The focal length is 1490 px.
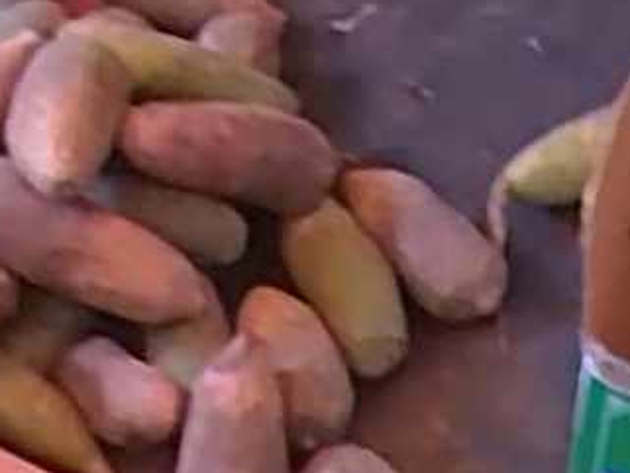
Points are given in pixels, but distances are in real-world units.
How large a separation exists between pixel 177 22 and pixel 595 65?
1.178 feet

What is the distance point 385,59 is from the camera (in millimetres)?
1253

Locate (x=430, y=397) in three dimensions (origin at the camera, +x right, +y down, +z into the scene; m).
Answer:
(0.078, 0.108, 0.993)

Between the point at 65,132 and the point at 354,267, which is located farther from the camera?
the point at 354,267

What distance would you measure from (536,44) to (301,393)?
44.6 centimetres

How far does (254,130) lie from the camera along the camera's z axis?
3.300 feet

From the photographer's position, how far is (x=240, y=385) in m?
0.891

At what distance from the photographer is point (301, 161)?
102.9 centimetres

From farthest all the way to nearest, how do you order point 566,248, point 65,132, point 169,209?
point 566,248
point 169,209
point 65,132

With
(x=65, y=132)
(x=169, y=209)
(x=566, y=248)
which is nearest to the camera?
(x=65, y=132)

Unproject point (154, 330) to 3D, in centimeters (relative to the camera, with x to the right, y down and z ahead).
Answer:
(-10.4, 6.1, 96.0)

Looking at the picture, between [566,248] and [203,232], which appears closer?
[203,232]

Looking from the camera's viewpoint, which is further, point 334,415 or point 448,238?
point 448,238

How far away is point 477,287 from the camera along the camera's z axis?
102.2cm

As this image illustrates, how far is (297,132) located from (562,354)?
0.240 m

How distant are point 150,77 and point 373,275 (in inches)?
8.06

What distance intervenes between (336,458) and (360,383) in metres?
0.102

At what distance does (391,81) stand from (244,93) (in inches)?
8.81

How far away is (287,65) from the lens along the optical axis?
118.9 centimetres

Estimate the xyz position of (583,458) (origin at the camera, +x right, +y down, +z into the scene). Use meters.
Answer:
(0.144, 0.119, 0.792)

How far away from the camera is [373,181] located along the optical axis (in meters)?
1.065

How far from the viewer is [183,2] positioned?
1.159 metres

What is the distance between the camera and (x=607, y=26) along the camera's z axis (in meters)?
1.268
